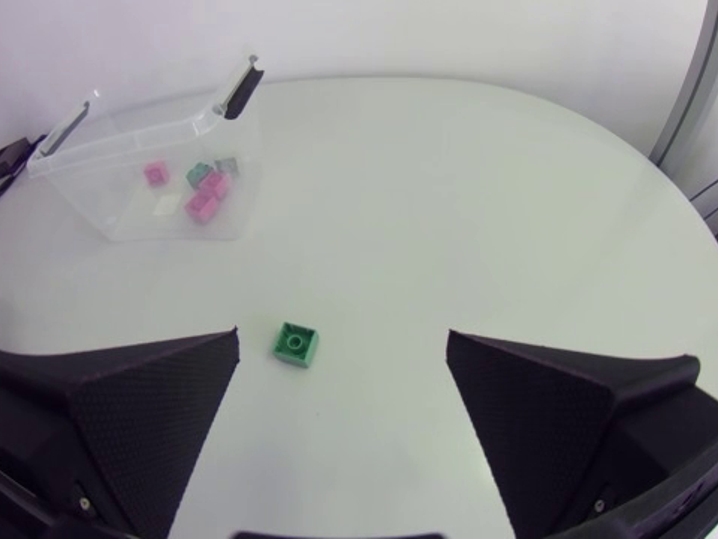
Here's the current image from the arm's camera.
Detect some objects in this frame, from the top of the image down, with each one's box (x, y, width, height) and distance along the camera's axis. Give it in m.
- clear plastic bin: [27, 55, 236, 186]; 0.272 m
- pink plastic block: [144, 160, 25, 27]; 0.296 m
- pink plastic block: [199, 171, 31, 28]; 0.323 m
- pink plastic block: [185, 190, 35, 35]; 0.350 m
- green plastic block: [274, 322, 45, 46]; 0.300 m

